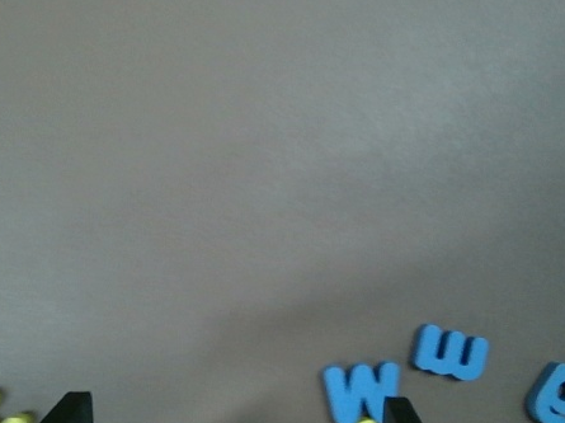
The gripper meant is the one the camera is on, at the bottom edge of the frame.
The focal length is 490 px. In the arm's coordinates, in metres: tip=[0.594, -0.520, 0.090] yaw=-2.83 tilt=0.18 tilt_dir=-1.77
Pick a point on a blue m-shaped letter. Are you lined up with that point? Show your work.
Blue m-shaped letter: at (368, 388)
Where the gripper would land: (234, 366)
Error right in the picture ≈ 0.069 m
Error up in the picture ≈ -0.013 m
Picture right, in the arm's axes = (cos(yaw), sin(yaw)) = (cos(-2.83), sin(-2.83)) = (-0.952, -0.307)
Picture up, in the arm's axes = (-sin(yaw), cos(yaw)) = (0.307, -0.952)
Move = error right * picture right + error up * picture up = 0.069 * (-0.952, -0.307) + (-0.013) * (0.307, -0.952) = (-0.070, -0.009) m
Goal = tip + move = (0.594, -0.520) + (-0.070, -0.009) = (0.524, -0.529) m
Distance to move = sqrt((-0.070)^2 + (-0.009)^2) = 0.071 m
Lined up (within 0.02 m)? 0.071 >= 0.02, so no
